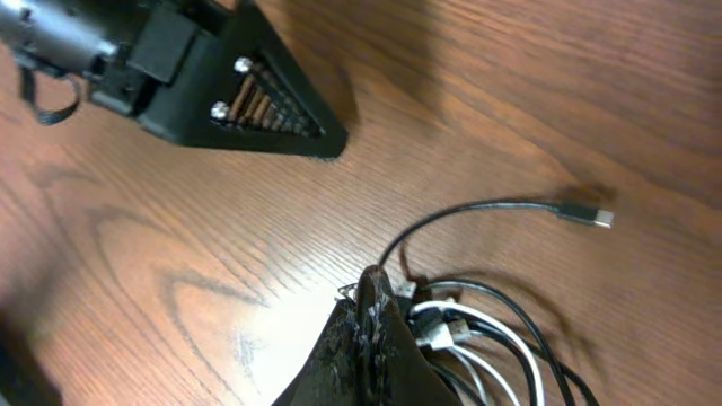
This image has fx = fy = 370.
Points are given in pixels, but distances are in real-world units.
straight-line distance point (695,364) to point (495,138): 0.169 m
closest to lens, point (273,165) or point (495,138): point (495,138)
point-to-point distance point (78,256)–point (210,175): 0.171 m
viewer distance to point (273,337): 0.282 m
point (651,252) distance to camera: 0.212 m
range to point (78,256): 0.357 m
